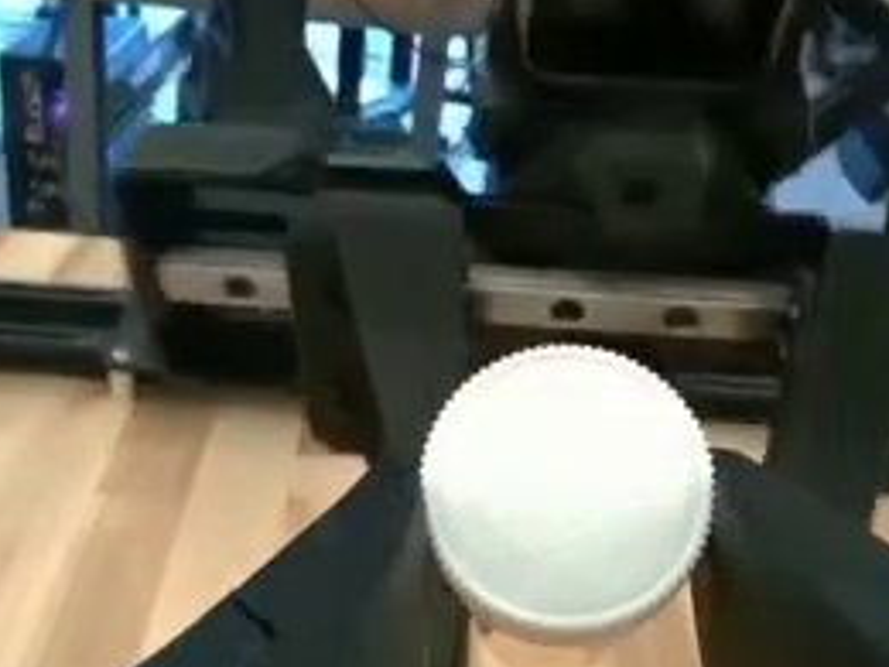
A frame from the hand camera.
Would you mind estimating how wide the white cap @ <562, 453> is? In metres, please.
Maybe 0.026 metres.
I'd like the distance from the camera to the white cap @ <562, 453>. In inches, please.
Its depth is about 4.0 inches.
